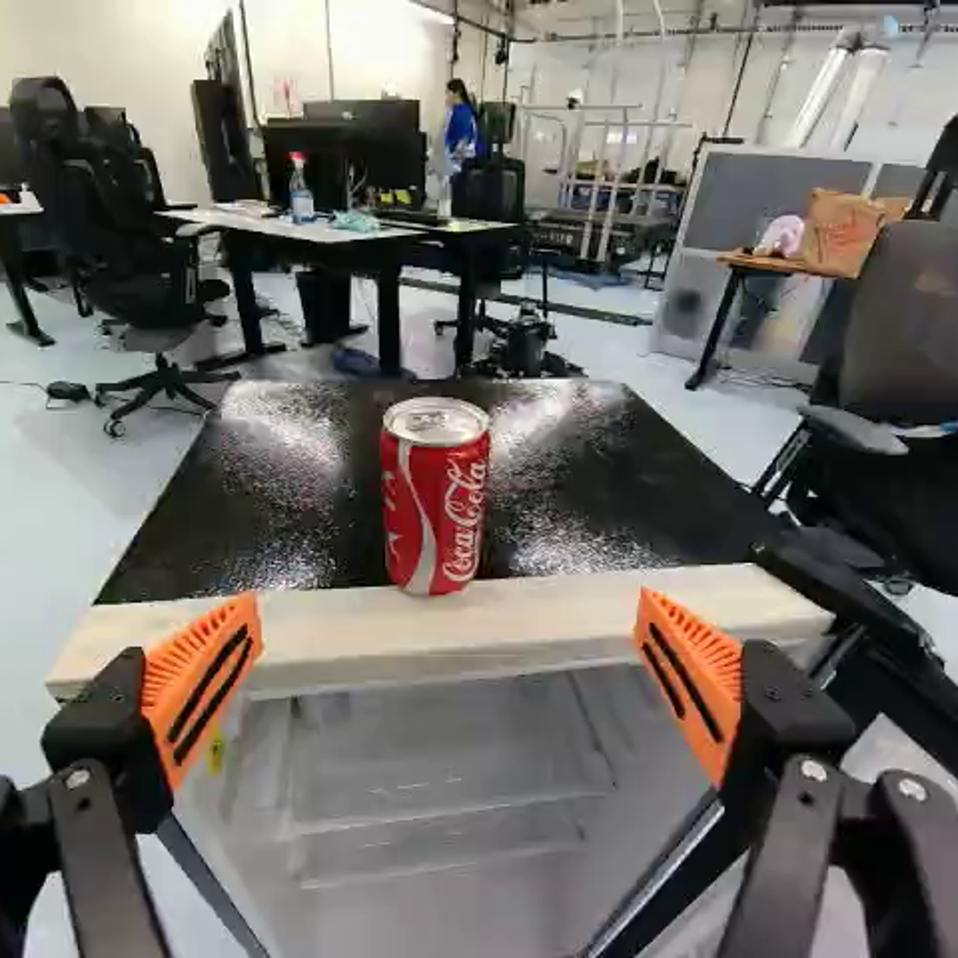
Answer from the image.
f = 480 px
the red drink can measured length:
0.112 meters.
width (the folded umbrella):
Not in the image.
